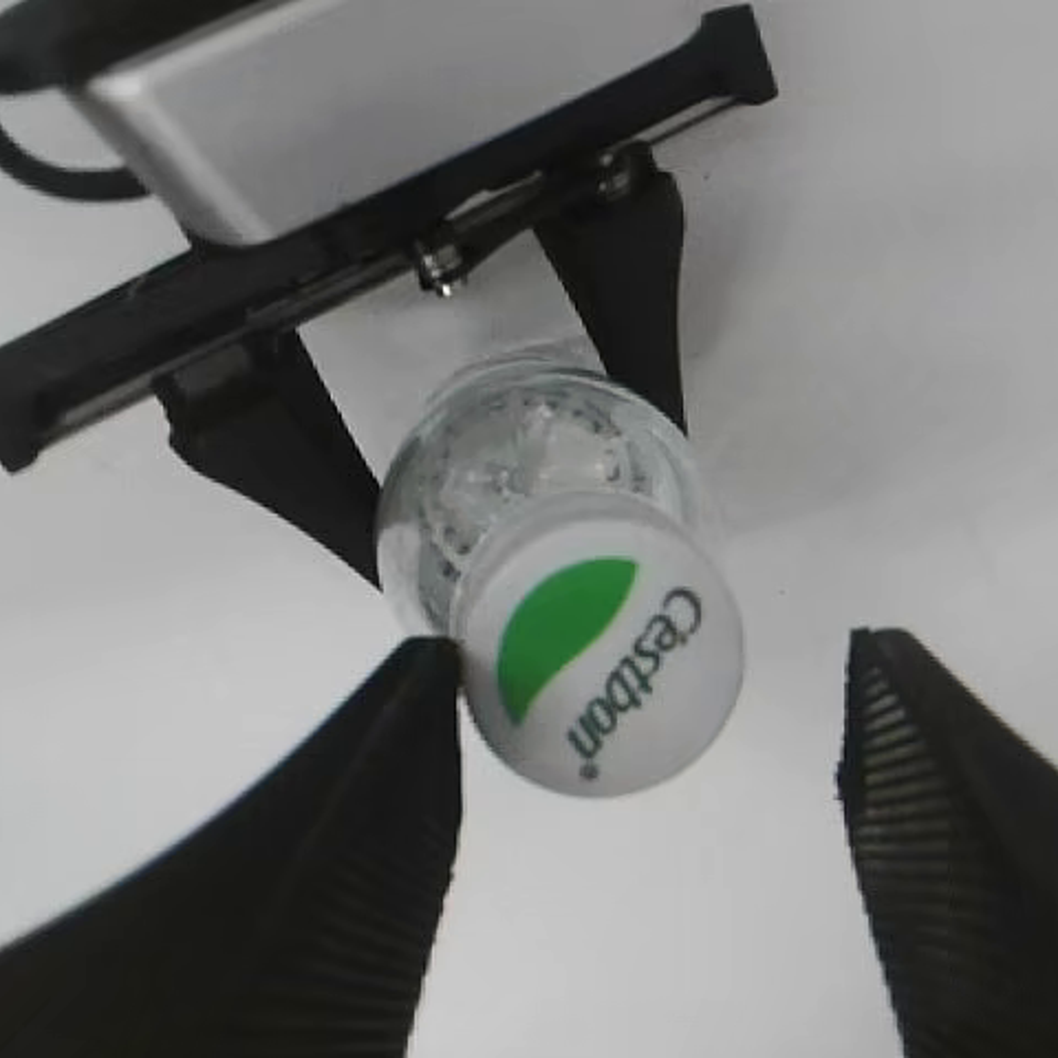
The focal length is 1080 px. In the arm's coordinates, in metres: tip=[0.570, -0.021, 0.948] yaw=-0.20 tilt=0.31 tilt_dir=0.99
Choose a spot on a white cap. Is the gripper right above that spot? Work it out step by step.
White cap: at (605, 662)
Spot straight below the gripper: (660, 714)
Error right in the image ≈ -0.007 m
Error up in the image ≈ 0.009 m
Image right, in the arm's axes = (cos(yaw), sin(yaw)) = (cos(-0.20), sin(-0.20)) = (0.980, -0.199)
Image up, in the arm's axes = (-sin(yaw), cos(yaw)) = (0.199, 0.980)
Move = error right * image right + error up * image up = -0.007 * (0.980, -0.199) + 0.009 * (0.199, 0.980) = (-0.005, 0.010) m
New position = tip + move = (0.570, -0.021) + (-0.005, 0.010) = (0.565, -0.011) m
Distance to move = sqrt((-0.005)^2 + 0.010^2) = 0.011 m
Lined up (within 0.02 m)? 0.011 < 0.02, so yes
